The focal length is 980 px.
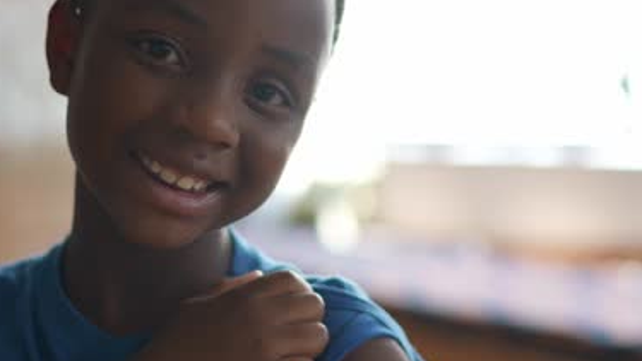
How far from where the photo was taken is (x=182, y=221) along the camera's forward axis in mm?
581

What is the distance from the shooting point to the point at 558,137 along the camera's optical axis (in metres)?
2.64

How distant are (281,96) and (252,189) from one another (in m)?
0.06

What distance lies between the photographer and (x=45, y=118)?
4566mm

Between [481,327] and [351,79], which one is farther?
[481,327]

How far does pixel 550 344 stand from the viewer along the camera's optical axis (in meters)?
2.40

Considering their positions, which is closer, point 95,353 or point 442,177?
point 95,353

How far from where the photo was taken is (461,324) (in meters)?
2.62

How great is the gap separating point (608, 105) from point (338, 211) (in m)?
2.19

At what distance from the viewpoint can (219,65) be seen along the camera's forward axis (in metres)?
0.57

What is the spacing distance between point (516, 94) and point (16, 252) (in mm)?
2459

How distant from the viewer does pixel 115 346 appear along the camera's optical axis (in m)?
0.65

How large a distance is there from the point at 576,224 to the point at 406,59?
3.42 m

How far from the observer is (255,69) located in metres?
0.58

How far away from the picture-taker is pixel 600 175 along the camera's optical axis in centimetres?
451

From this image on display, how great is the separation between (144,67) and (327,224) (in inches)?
188

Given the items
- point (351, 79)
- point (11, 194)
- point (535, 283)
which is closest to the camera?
point (351, 79)

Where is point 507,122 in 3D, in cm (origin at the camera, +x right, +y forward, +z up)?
(54, 283, 17)

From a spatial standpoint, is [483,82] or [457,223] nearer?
[483,82]

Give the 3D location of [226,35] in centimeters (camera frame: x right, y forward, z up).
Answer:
(-5, 57, 8)

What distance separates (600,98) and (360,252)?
1054mm

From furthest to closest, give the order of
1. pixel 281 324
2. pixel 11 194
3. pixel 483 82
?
pixel 11 194 → pixel 483 82 → pixel 281 324

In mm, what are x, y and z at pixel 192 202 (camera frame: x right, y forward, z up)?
(-76, 580, -13)
